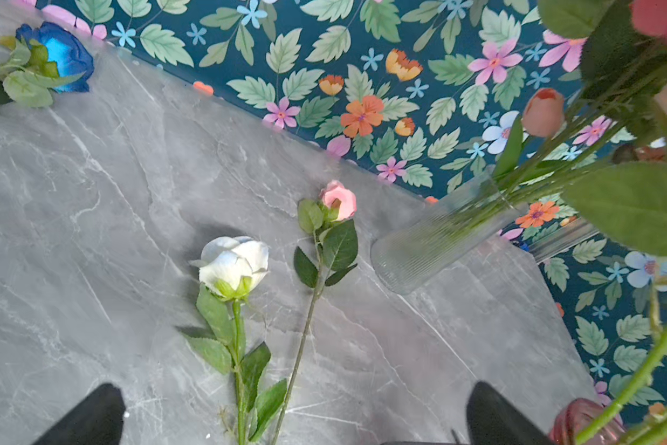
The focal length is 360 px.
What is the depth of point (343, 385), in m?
0.401
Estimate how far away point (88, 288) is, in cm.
31.7
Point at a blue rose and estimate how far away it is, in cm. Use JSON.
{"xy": [68, 53], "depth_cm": 38.6}
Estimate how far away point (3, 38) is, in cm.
41.1
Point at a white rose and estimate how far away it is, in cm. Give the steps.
Location: (233, 259)
Opposite edges: (209, 242), (257, 284)
Size in pixels = sqrt((257 - 209)^2 + (284 - 242)^2) = 64 px
Physical size ≈ 6.3 cm
Distance = focal length * physical size / size in pixels = 360 * 6.3 / 64 = 35.4 cm
